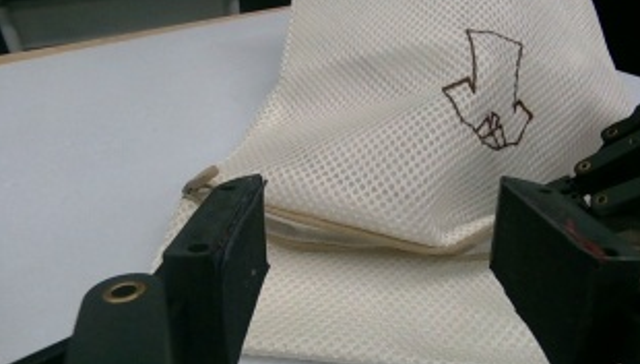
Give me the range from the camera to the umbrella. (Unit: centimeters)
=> I don't see the umbrella anywhere in the frame.
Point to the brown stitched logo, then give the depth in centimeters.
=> (492, 96), 22.9 cm
